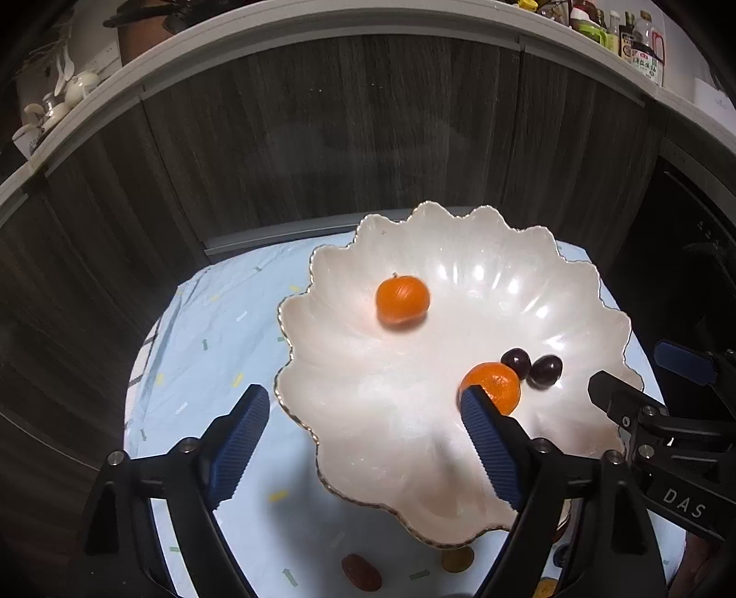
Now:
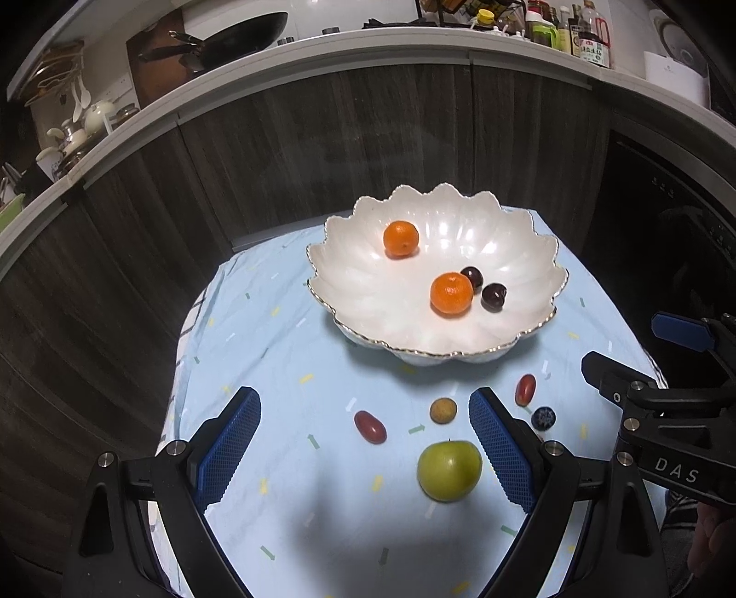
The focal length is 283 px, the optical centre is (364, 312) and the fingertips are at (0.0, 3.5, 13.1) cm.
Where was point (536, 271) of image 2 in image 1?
[602, 356]
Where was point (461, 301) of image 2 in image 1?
[509, 401]
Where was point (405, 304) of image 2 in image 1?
[424, 393]
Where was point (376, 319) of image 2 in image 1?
[382, 416]
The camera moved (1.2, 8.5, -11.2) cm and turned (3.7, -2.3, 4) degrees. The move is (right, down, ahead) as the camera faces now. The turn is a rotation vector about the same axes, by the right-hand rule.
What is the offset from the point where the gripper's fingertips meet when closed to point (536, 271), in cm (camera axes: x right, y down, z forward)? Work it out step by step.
Match in image 1: (602, 356)
Lens distortion: too large to triangulate
Depth ≈ 28.5 cm
Right of the camera ≈ 20.2 cm
Down from the camera ≈ -4.8 cm
Offset = (right, down, depth) − fingertips = (20.2, -4.8, 28.5) − (0.0, 3.5, 13.1) = (20.2, -8.3, 15.4) cm
Between the fingers? no
